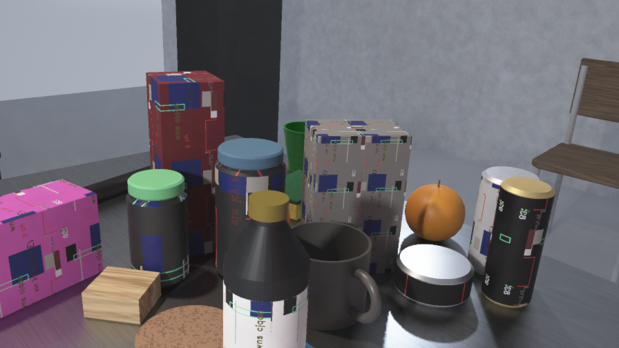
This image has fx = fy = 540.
From the block at (121,295) to the can at (517,241) it is 395 millimetres.
Along the camera's viewing axis, the bottle at (266,279) is 386 millimetres out.
The vector from the bottle at (266,279) to the jar at (158,224) has a length of 205 millimetres.
Looking through the camera, the can at (517,241) is about 551 millimetres away.
Comparing the spot at pixel (115,207) and the block at (121,295), the smaller distance from the camera belongs to the block at (121,295).
The range from the camera to the jar at (158,224) is 549 millimetres.
The picture puts the spot at pixel (103,195) at a depth of 781 millimetres.
The straight-line distance between the spot at pixel (25,260) and the spot at pixel (75,207) is 68 millimetres.
